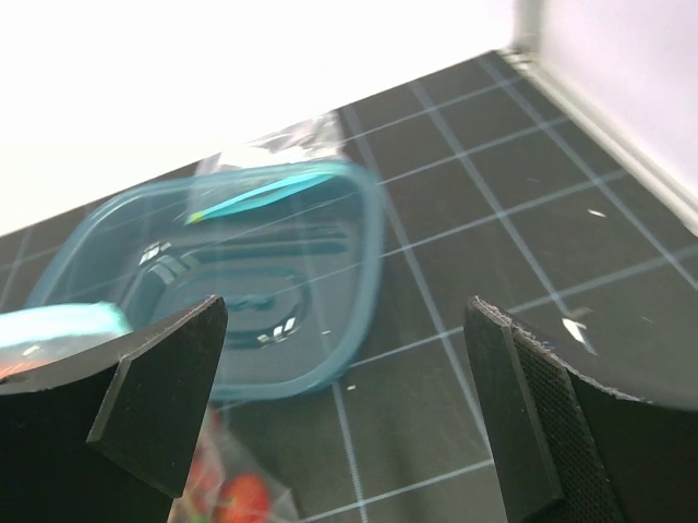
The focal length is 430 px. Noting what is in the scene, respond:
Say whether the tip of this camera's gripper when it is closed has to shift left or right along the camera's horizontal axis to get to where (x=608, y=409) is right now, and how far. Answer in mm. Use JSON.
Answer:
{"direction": "right", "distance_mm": 44}

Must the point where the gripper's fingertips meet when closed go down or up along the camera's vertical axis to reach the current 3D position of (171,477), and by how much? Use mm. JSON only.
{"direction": "down", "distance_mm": 38}

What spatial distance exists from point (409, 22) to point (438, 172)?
253 mm

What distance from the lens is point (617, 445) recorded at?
66 mm

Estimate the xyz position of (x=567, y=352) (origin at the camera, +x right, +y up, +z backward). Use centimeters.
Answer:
(5.0, -2.1, -9.8)

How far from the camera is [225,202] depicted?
1.815 ft

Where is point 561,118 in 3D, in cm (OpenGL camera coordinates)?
(25.3, 17.1, -50.9)

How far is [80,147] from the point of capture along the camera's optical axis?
62.1 cm

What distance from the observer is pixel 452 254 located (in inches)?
16.87

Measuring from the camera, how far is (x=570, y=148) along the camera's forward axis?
1.558 ft

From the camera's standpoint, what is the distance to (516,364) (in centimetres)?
10.6

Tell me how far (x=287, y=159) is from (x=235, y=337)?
258mm

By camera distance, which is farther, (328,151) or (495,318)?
(328,151)

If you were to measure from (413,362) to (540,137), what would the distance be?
1.029ft

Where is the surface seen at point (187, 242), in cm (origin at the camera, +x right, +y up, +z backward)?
(-20.8, 2.3, -54.1)

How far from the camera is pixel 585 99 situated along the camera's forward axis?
0.523 m

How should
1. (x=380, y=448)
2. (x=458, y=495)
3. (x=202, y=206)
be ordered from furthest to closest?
(x=202, y=206) → (x=380, y=448) → (x=458, y=495)

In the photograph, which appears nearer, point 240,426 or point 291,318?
point 240,426

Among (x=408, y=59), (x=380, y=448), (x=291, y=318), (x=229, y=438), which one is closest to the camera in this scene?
(x=380, y=448)

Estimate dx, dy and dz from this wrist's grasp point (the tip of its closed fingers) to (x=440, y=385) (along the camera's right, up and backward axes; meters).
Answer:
(0.077, -0.085, -0.203)

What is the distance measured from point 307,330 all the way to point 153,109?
41.9 cm

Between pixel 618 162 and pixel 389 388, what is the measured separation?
0.338 metres

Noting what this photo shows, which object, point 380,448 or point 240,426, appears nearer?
point 380,448

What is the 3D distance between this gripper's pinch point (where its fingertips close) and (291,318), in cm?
28.9

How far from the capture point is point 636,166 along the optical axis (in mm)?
437

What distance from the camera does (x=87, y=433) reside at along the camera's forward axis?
0.240ft

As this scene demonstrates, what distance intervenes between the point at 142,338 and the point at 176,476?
39mm
